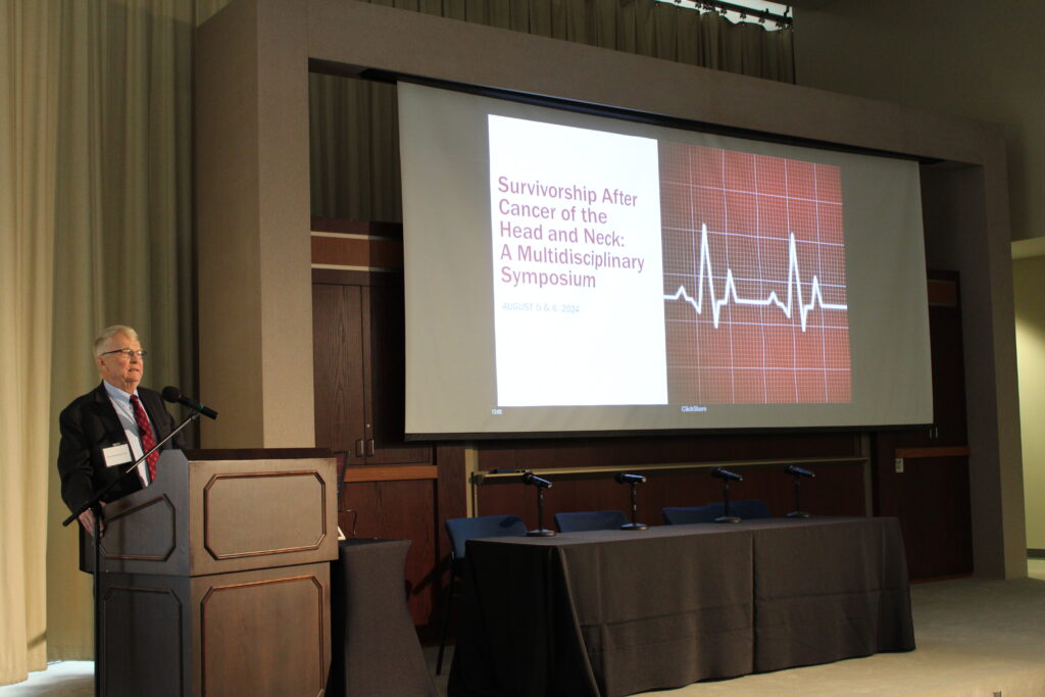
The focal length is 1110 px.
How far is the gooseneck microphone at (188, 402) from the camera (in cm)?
352.5
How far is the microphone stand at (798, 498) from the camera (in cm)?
599.0
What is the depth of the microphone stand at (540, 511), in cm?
491.8
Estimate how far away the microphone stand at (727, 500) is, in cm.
564.5
